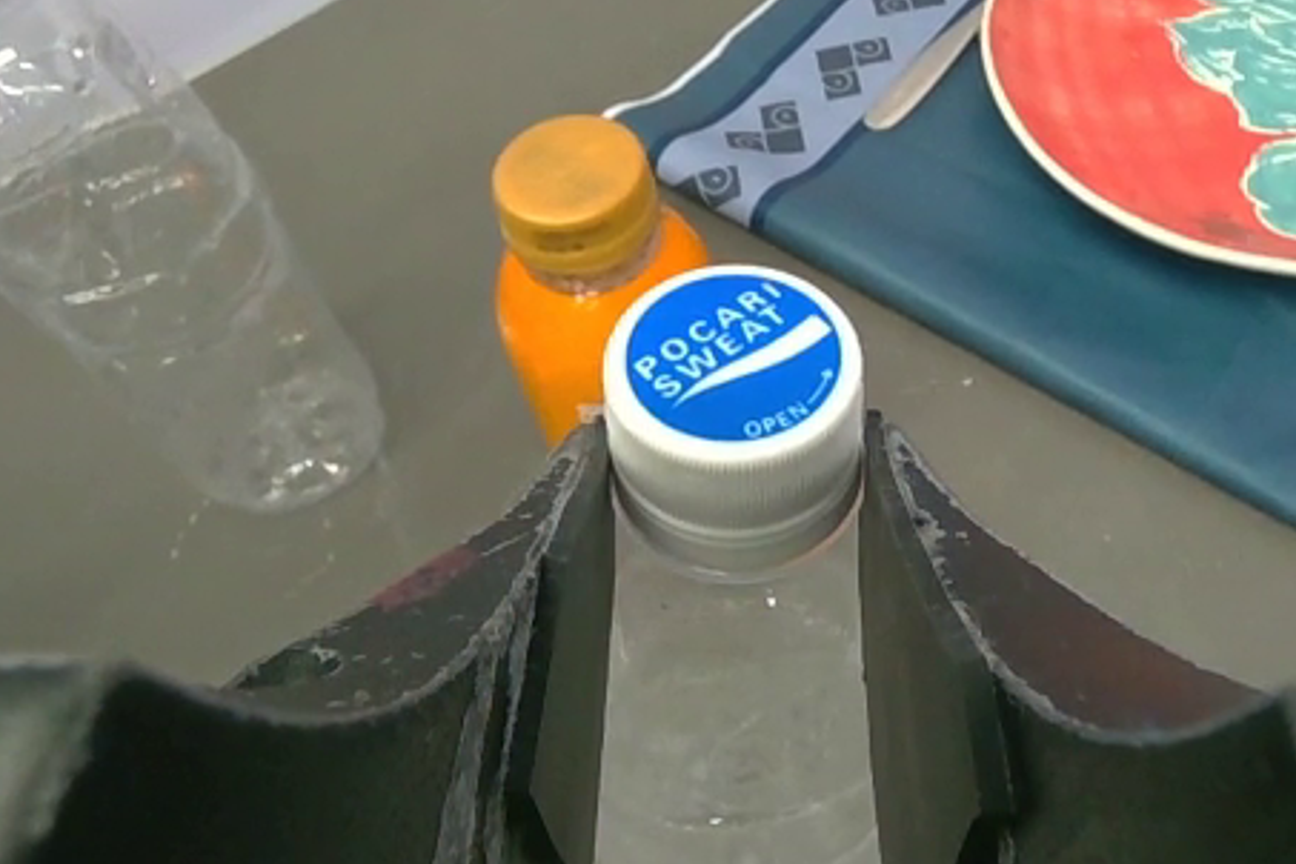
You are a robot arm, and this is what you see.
**Question:** To line the cap @ column 733, row 364 up horizontally with the bottle @ column 61, row 161 in the image, which way should it slide, left or right?
**Answer:** left

**Question:** To separate the cap @ column 733, row 364 from the bottle @ column 61, row 161 by inserting the gripper between them, on which side of the cap @ column 733, row 364 does it enter in the image, left or right?
**Answer:** left

**Question:** Subtracting the camera distance of the cap @ column 733, row 364 from that of the bottle @ column 61, row 161, is the result positive or negative?
**Answer:** positive

**Question:** If the camera had to dodge the red-and-teal plate @ column 1274, row 75, which way should it dodge, right or left?
**Answer:** left

**Question:** Reading the picture downward from its upper edge, which comes last, the bottle @ column 61, row 161 or the cap @ column 733, row 364?
**Answer:** the cap

